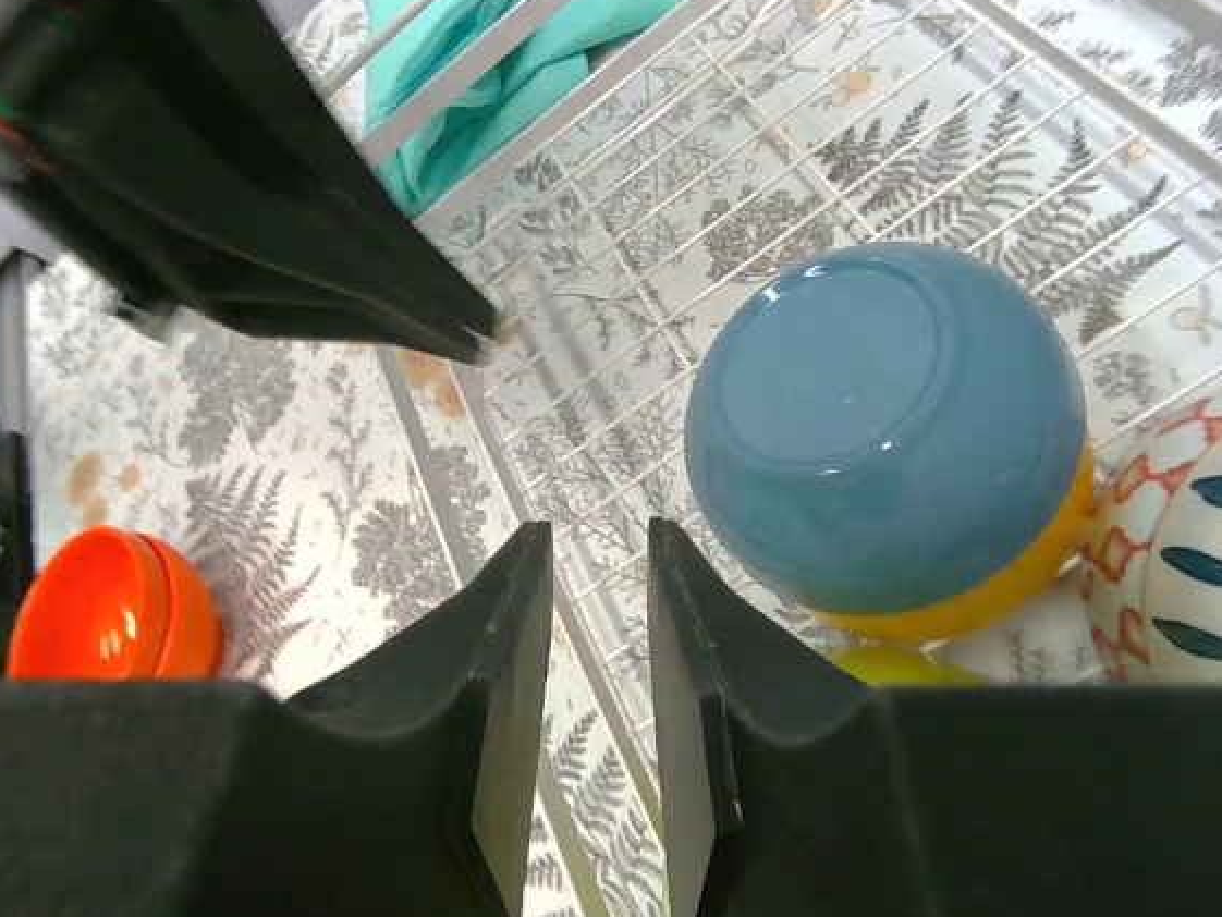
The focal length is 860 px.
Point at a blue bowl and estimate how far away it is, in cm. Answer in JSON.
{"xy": [883, 432], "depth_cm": 21.4}
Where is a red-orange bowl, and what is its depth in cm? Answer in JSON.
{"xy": [94, 610], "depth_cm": 46.4}
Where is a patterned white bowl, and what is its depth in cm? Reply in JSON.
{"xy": [1207, 491], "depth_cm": 18.7}
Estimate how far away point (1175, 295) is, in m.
0.292
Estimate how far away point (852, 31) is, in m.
0.407
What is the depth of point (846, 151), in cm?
38.5
